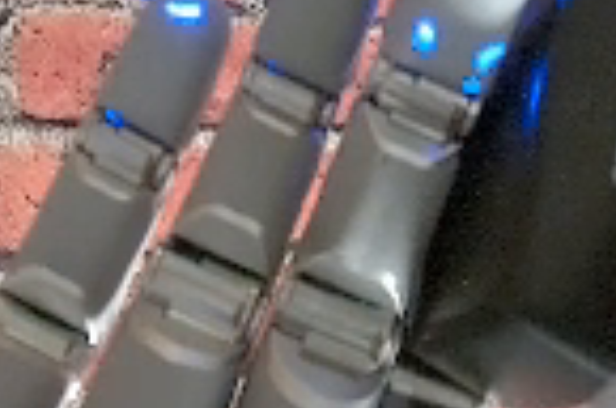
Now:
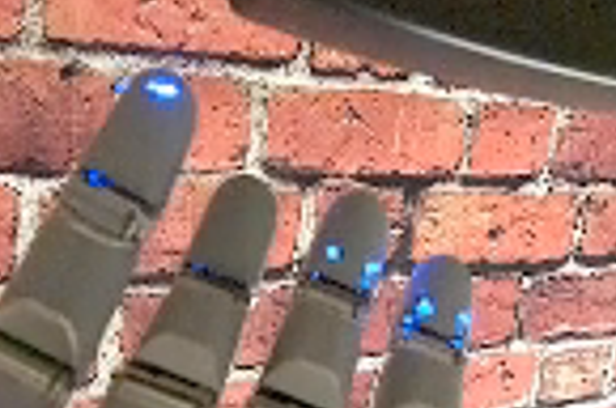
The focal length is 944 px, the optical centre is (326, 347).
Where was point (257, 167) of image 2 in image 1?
hidden
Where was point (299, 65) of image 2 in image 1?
hidden
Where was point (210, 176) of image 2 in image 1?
hidden
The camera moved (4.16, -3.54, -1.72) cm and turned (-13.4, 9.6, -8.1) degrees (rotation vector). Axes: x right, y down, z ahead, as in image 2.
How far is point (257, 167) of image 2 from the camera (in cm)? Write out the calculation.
Same point in image 1: hidden, so can't triangulate
Depth by eye ≈ 65.9 cm
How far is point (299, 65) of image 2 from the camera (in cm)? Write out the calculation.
Same point in image 1: hidden, so can't triangulate
Depth by eye ≈ 65.5 cm
